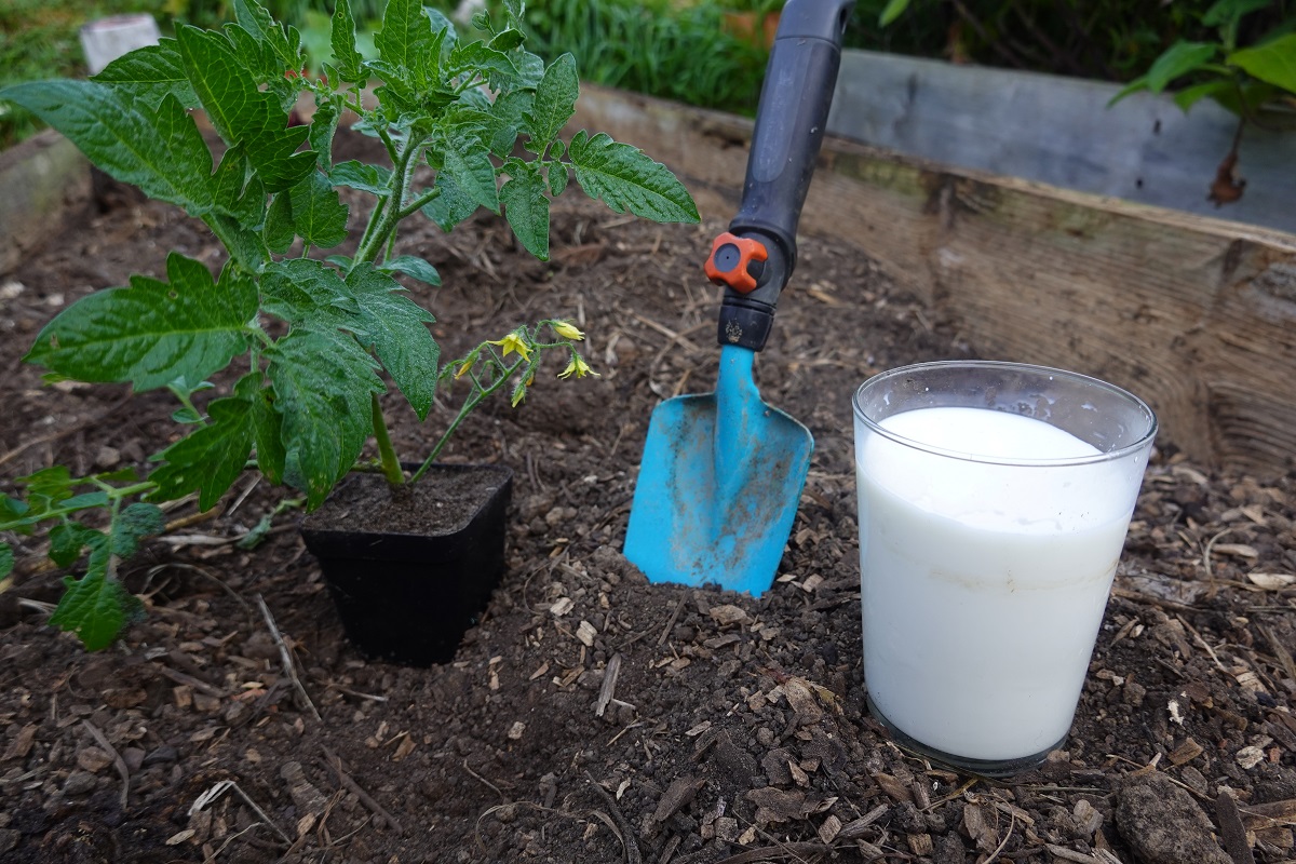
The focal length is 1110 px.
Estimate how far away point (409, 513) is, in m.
0.399
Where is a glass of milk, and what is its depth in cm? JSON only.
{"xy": [990, 551], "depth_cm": 29.9}
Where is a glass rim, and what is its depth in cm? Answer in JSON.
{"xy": [1003, 459], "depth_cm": 28.6}
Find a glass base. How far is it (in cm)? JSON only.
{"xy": [963, 761], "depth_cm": 33.6}
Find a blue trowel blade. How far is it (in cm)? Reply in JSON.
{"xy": [718, 486], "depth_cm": 45.5}
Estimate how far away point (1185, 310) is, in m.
0.513
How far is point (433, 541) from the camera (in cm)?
38.0
